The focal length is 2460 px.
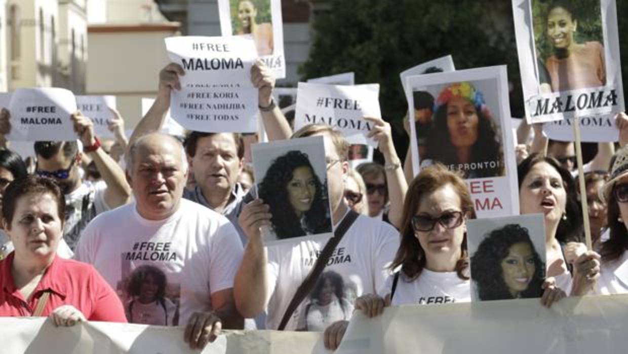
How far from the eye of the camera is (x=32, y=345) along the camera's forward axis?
8.58m

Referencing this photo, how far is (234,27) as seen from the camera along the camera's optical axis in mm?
13372

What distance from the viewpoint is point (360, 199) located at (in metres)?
12.5

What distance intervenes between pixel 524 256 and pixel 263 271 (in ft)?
3.87

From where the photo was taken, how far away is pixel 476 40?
49960 millimetres

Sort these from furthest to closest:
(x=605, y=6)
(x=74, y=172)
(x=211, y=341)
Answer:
1. (x=74, y=172)
2. (x=605, y=6)
3. (x=211, y=341)

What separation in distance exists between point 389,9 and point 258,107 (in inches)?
1515

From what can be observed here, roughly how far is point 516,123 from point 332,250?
8158mm

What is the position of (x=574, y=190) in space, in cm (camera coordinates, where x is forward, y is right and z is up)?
(1097, 116, -6)

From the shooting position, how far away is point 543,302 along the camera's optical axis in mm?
8202

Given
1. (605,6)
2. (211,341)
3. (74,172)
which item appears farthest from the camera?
(74,172)

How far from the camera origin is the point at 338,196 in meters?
9.57

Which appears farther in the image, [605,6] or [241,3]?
[241,3]

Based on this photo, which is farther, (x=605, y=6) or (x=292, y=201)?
(x=605, y=6)

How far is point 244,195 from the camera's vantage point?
11191 millimetres

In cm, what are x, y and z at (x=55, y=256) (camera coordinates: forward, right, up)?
(889, -93, -29)

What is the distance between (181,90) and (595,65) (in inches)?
82.2

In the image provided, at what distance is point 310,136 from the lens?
9.34 metres

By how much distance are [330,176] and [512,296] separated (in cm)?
148

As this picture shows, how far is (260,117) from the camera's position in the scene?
13553 mm

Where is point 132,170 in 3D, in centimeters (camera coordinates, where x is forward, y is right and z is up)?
(946, -70, 2)

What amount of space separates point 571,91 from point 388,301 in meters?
2.23

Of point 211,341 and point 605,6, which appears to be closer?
point 211,341
